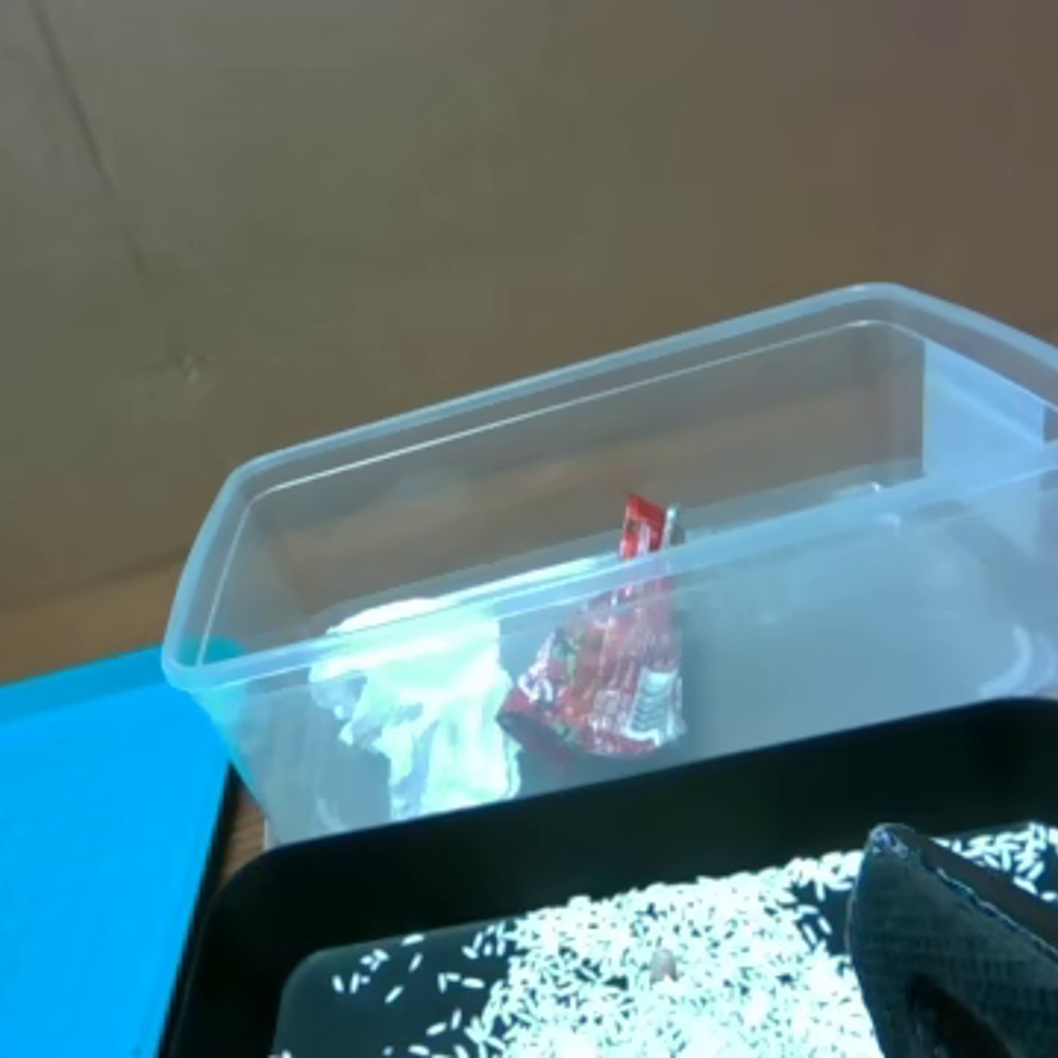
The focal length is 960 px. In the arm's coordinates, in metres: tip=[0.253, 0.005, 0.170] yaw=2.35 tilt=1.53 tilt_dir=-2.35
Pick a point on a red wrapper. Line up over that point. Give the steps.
Red wrapper: at (592, 703)
Spot straight below the gripper: below the picture
Gap right in the picture ≈ 0.026 m
Gap up in the picture ≈ 0.182 m
Picture right, in the arm's axes = (cos(yaw), sin(yaw)) = (cos(2.35), sin(2.35)) = (-0.703, 0.711)
Picture up, in the arm's axes = (-sin(yaw), cos(yaw)) = (-0.711, -0.703)
Move = gap right × picture right + gap up × picture up = 0.026 × (-0.703, 0.711) + 0.182 × (-0.711, -0.703) = (-0.148, -0.109) m
Target = tip + move = (0.253, 0.005) + (-0.148, -0.109) = (0.105, -0.104) m
Distance to move = √((-0.148)² + (-0.109)²) = 0.184 m
Already lined up (within 0.02 m)? 0.184 ≥ 0.02, so no
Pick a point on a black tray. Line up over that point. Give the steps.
Black tray: at (1003, 762)
Spot straight below the gripper: below the picture
Gap right in the picture ≈ 0.138 m
Gap up in the picture ≈ 0.149 m
Picture right, in the arm's axes = (cos(yaw), sin(yaw)) = (cos(2.35), sin(2.35)) = (-0.703, 0.711)
Picture up, in the arm's axes = (-sin(yaw), cos(yaw)) = (-0.711, -0.703)
Move = gap right × picture right + gap up × picture up = 0.138 × (-0.703, 0.711) + 0.149 × (-0.711, -0.703) = (-0.203, -0.007) m
Target = tip + move = (0.253, 0.005) + (-0.203, -0.007) = (0.050, -0.002) m
Distance to move = √((-0.203)² + (-0.007)²) = 0.203 m
Already lined up (within 0.02 m)? 0.203 ≥ 0.02, so no
